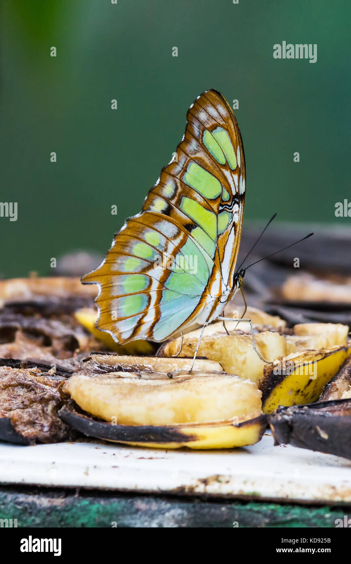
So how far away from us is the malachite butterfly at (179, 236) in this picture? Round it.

Close to 19 cm.

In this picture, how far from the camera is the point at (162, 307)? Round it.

Approximately 20 cm.

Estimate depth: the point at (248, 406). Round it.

15 cm.

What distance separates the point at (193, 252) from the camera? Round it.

19 cm, roughly.

